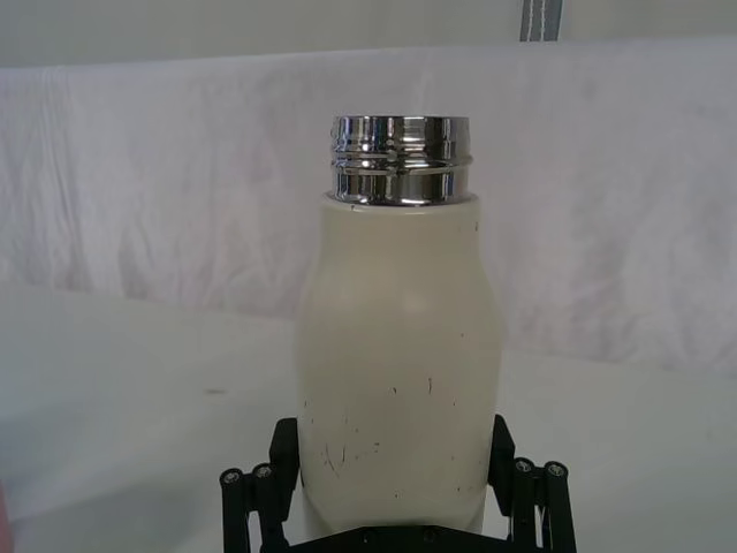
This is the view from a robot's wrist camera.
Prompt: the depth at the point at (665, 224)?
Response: About 46.4 centimetres.

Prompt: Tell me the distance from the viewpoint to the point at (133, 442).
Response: About 33.7 centimetres.

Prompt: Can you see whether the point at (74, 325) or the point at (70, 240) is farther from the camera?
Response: The point at (70, 240).

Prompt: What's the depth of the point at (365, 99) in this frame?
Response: About 50.7 centimetres.

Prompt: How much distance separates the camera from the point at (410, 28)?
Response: About 69.2 centimetres.

